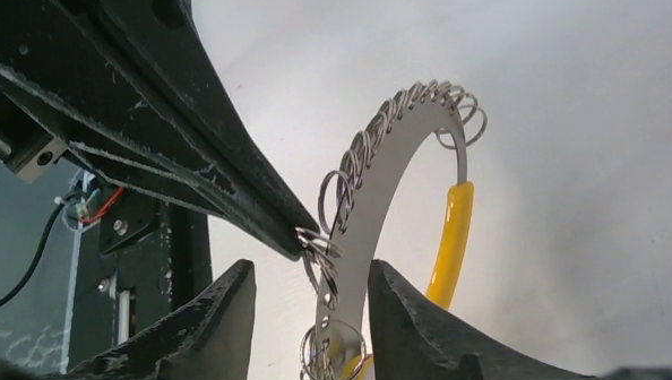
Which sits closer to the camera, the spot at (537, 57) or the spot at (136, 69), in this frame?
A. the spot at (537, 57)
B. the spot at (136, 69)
B
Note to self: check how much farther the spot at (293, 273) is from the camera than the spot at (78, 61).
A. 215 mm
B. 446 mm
A
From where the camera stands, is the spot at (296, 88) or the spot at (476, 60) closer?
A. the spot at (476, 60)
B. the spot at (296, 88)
A
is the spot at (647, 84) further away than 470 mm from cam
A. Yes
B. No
B
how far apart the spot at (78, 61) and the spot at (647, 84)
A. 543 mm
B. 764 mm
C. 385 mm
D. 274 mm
D
